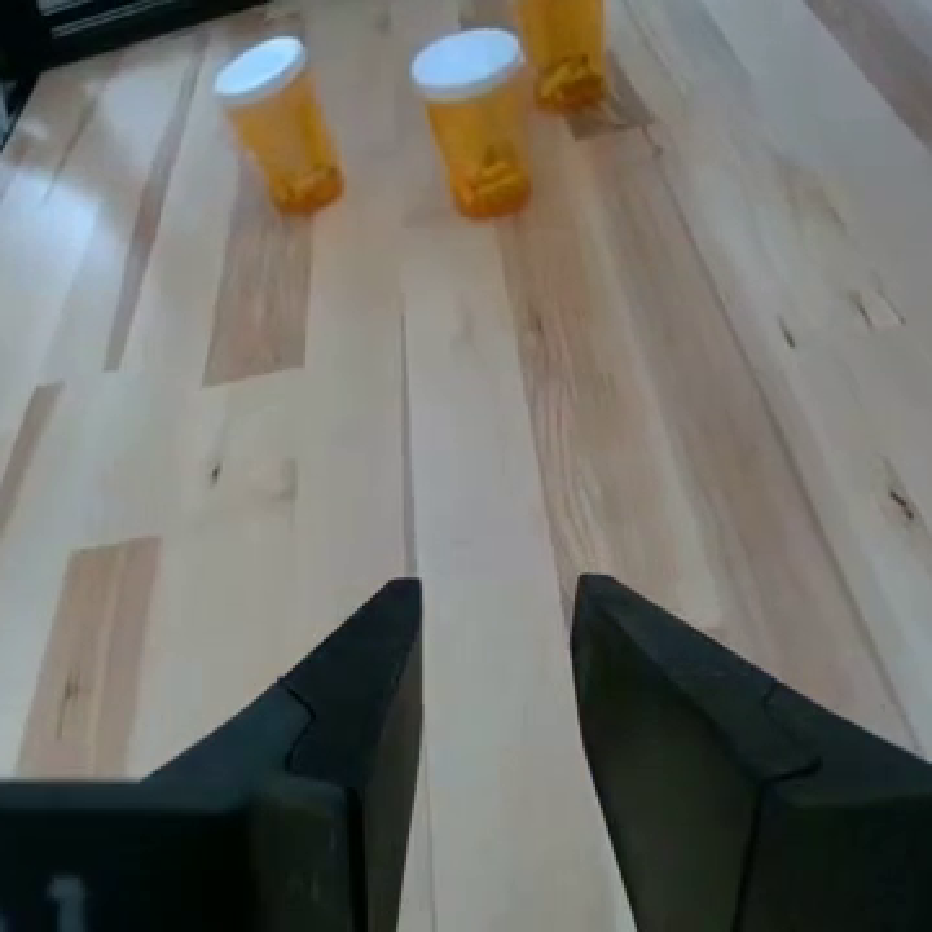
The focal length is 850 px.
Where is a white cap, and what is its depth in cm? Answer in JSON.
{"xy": [464, 66], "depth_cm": 33.6}
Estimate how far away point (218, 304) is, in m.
0.395
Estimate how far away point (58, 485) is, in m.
0.343
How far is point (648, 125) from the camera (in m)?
0.395
